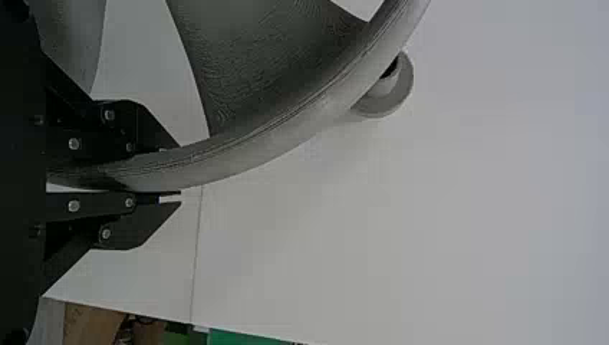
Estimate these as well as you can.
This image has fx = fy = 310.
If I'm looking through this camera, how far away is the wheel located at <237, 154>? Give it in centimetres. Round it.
11 centimetres
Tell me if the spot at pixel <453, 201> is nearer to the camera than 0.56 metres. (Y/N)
Y
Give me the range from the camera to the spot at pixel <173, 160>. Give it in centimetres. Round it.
11 centimetres
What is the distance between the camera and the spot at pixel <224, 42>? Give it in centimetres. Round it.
14 centimetres
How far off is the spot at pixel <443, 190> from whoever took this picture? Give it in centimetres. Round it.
35 centimetres
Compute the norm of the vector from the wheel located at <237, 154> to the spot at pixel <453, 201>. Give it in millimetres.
302 millimetres
